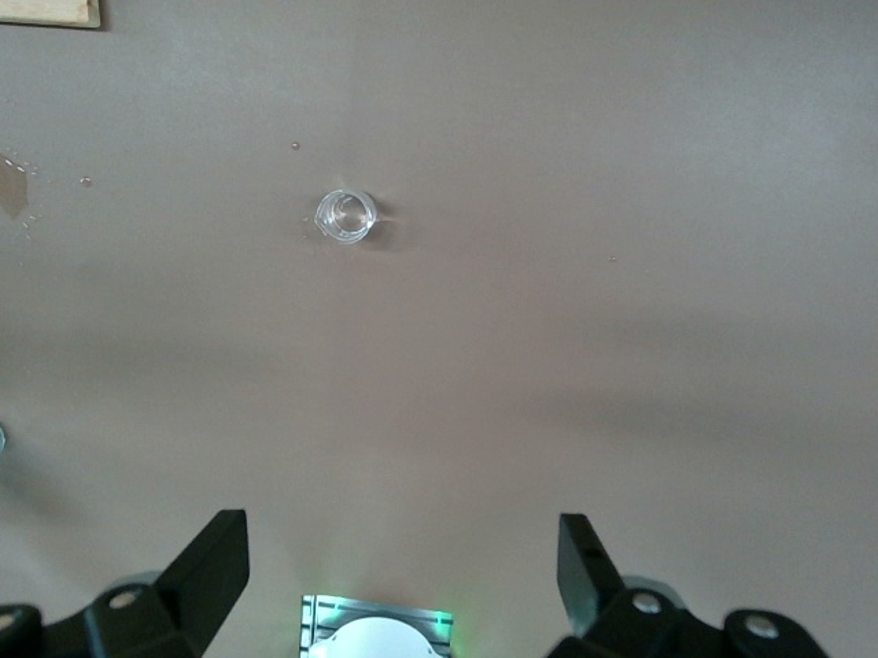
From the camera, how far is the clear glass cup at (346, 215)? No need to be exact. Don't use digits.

five hundred thirty-five millimetres

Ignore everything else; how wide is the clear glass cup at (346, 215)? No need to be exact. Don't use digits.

fifty-four millimetres

